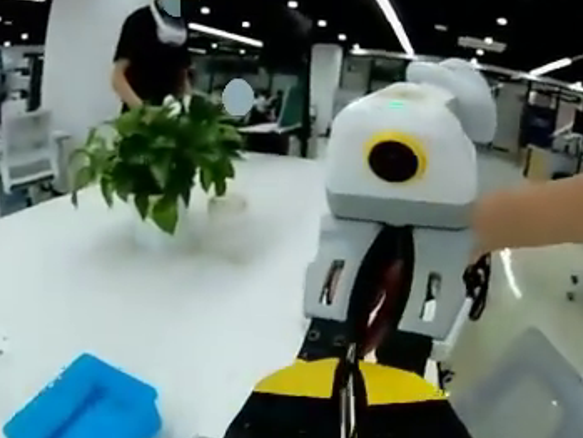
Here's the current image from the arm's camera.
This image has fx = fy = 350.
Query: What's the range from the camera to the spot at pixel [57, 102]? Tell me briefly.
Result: 2766mm.
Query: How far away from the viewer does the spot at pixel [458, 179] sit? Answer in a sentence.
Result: Its depth is about 140mm.
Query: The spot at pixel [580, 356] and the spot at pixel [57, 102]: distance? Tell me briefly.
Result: ~4503mm
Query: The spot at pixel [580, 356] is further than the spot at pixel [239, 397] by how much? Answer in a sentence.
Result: That's about 923mm.
